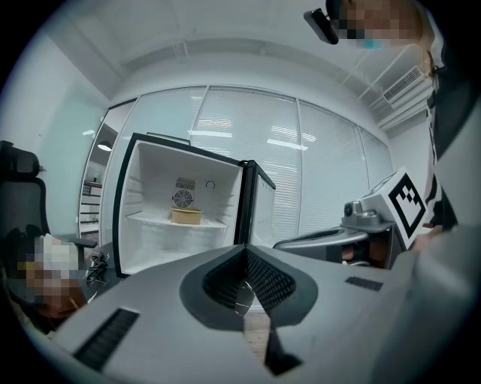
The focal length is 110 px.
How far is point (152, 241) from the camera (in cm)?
41.2
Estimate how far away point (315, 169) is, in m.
1.008
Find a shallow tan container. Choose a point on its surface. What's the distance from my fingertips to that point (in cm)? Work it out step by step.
Where the fingertips would meet: at (250, 243), depth ≈ 11.0 cm
Shallow tan container: at (186, 216), depth ≈ 35.7 cm
Ahead = object depth − fingertip depth = 35.7 − 11.0 = 24.7 cm
Right of the fingertips ≈ -20.1 cm
Down from the fingertips ≈ 3.3 cm
Total distance = √(ahead² + right² + down²) = √(24.7² + (-20.1)² + 3.3²) = 32.0 cm
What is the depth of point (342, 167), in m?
1.046
